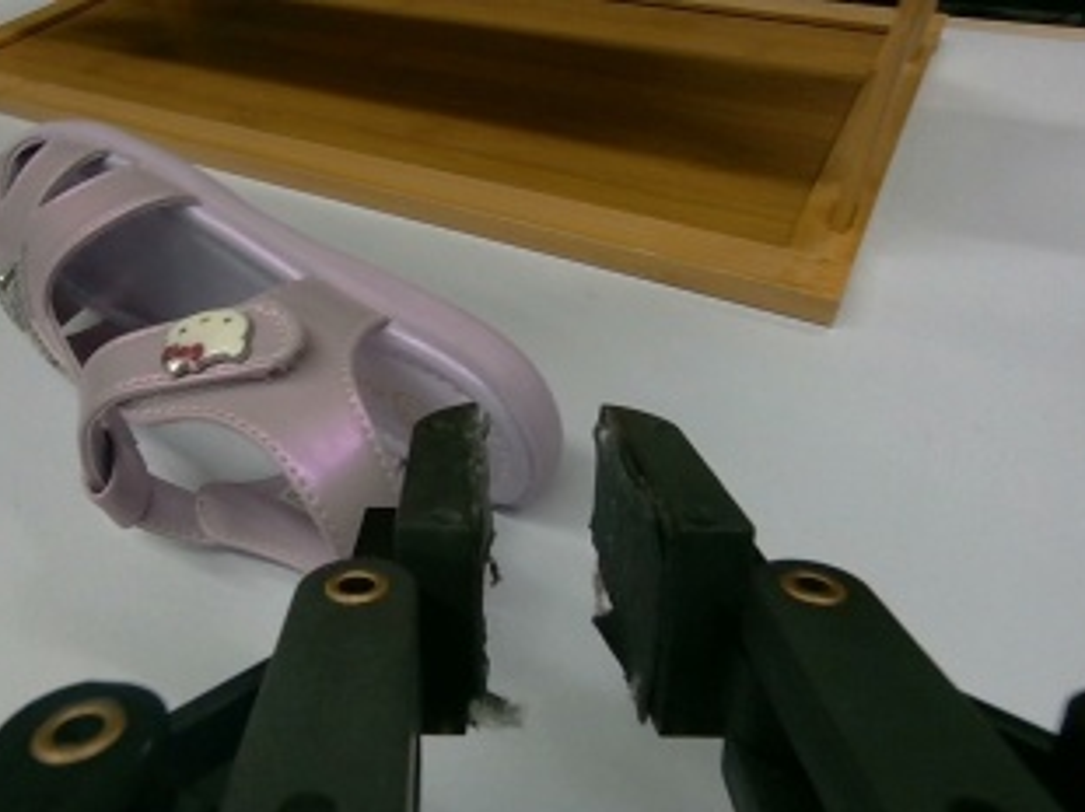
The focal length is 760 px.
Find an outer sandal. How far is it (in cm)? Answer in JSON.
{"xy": [211, 323], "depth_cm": 13.7}
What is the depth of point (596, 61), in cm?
34.3
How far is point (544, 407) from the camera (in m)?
0.16
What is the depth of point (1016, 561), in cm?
16.7
